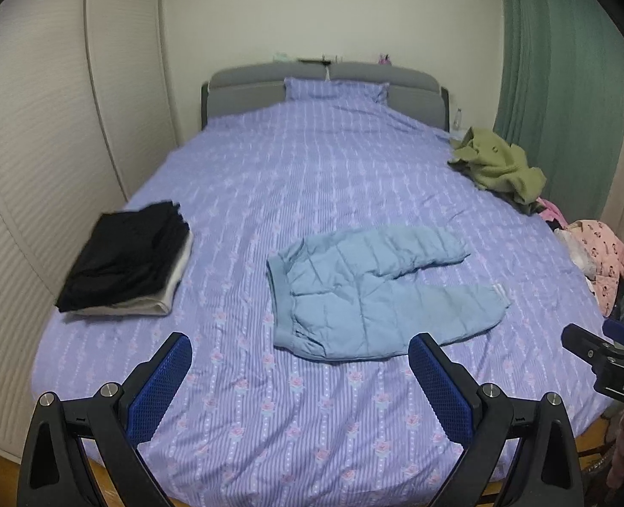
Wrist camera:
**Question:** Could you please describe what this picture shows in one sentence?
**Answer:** Robot grippers reach toward a large bed with a purple cover, on which lie light blue quilted pants, a folded stack of dark and light clothes, and an olive green garment.

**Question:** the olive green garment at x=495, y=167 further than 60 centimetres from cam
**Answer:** Yes.

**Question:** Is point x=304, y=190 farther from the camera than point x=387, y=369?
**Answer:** Yes.

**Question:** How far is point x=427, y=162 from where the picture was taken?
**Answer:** About 104.8 centimetres.

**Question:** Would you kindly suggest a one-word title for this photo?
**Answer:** Bedroom

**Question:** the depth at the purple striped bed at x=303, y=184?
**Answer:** About 82.2 centimetres.

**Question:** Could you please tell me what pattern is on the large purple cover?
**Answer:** Stripes with small flowers

